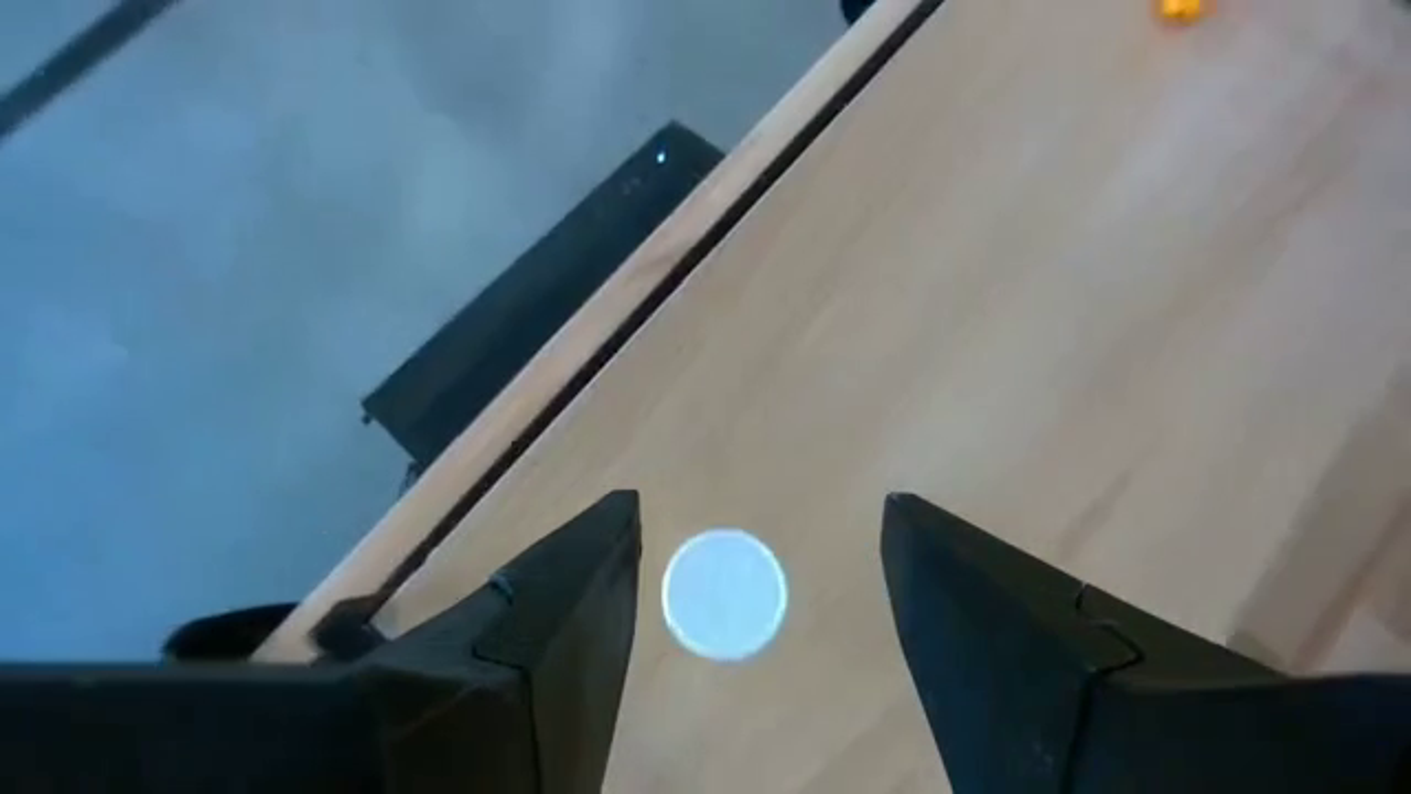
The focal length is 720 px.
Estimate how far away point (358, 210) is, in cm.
121.8
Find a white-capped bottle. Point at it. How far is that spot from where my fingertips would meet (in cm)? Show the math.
Where the fingertips would meet: at (776, 528), depth: about 11.0 cm
White-capped bottle: at (724, 594), depth: about 15.0 cm
Forward = object depth - fingertip depth = 15.0 - 11.0 = 4.0 cm
Right of the fingertips: about -0.7 cm
Down from the fingertips: about 2.1 cm
Total distance = sqrt(forward^2 + right^2 + down^2) = sqrt(4.0^2 + (-0.7)^2 + 2.1^2) = 4.6 cm
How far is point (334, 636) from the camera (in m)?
0.204
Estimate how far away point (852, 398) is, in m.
0.223
